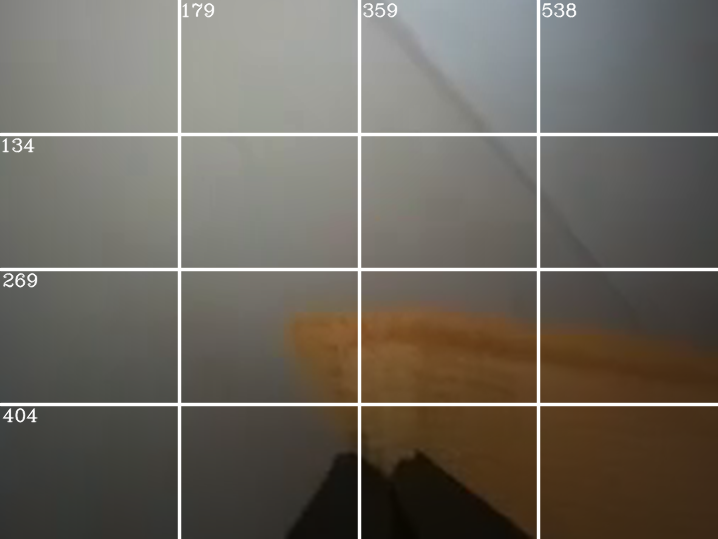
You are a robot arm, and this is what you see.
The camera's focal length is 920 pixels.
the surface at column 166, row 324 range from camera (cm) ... 12.5
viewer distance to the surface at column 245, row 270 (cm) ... 12.4
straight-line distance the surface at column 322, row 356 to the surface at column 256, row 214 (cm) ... 2.1
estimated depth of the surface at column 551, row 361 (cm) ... 12.1
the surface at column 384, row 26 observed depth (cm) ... 12.2
